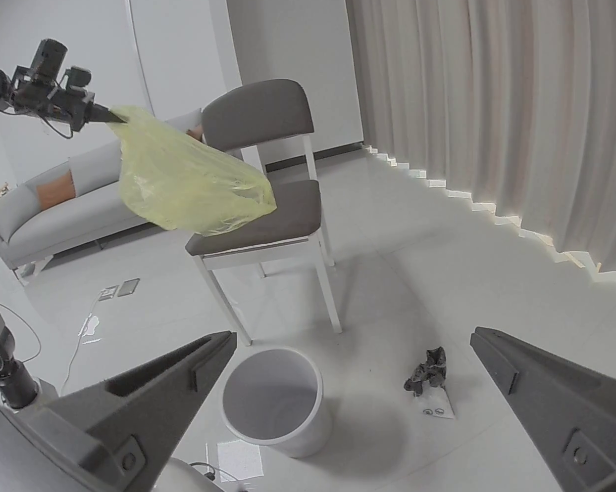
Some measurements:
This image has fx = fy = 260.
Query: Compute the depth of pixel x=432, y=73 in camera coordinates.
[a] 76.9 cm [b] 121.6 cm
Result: [b] 121.6 cm
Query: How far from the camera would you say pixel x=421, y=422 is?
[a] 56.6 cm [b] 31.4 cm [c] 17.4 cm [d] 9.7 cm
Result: [a] 56.6 cm
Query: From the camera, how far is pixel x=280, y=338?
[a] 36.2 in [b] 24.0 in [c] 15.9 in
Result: [a] 36.2 in
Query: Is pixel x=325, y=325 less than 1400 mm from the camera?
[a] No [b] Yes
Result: [b] Yes
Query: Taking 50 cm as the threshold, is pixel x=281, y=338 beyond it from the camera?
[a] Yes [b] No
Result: [a] Yes
